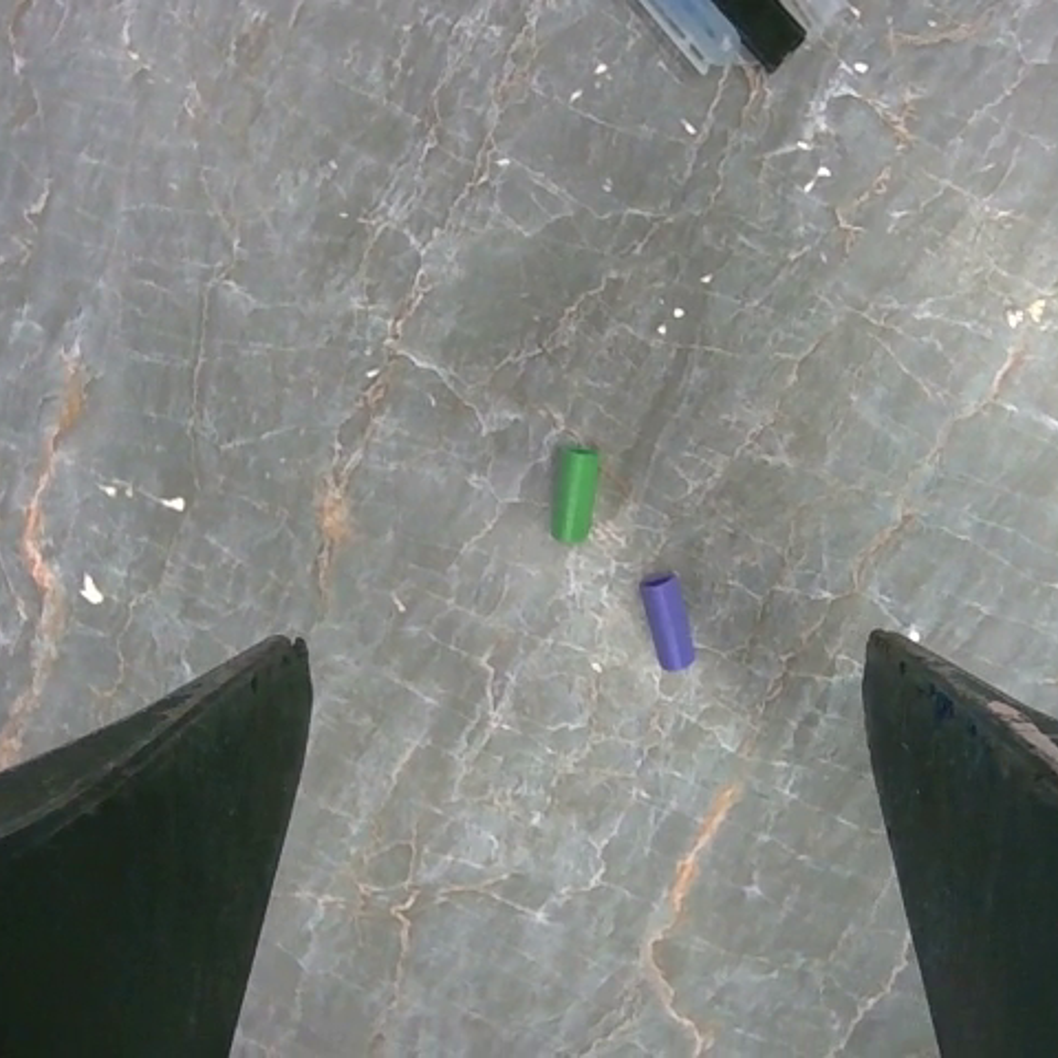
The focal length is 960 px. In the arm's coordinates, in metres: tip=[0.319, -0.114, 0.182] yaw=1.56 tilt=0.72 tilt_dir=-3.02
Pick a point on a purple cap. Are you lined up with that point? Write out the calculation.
Purple cap: at (660, 589)
Spot straight below the gripper: (649, 500)
Error right in the image ≈ 0.004 m
Error up in the image ≈ -0.028 m
Image right, in the arm's axes = (cos(yaw), sin(yaw)) = (cos(1.56), sin(1.56)) = (0.011, 1.000)
Image up, in the arm's axes = (-sin(yaw), cos(yaw)) = (-1.000, 0.011)
Move = error right × image right + error up × image up = 0.004 × (0.011, 1.000) + (-0.028) × (-1.000, 0.011) = (0.028, 0.004) m
Target = tip + move = (0.319, -0.114) + (0.028, 0.004) = (0.347, -0.110) m
Length of the move = √(0.028² + 0.004²) = 0.028 m
Lined up (within 0.02 m)? 0.028 ≥ 0.02, so no
